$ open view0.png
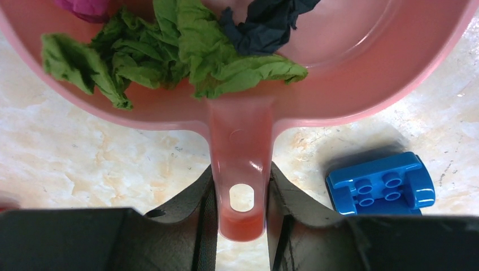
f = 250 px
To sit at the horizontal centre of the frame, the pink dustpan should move left.
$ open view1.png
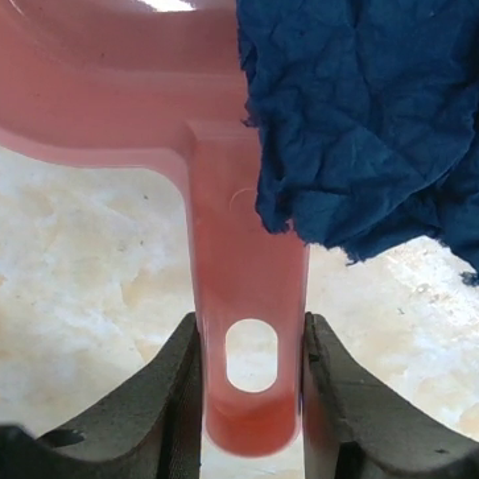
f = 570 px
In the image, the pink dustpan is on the left.
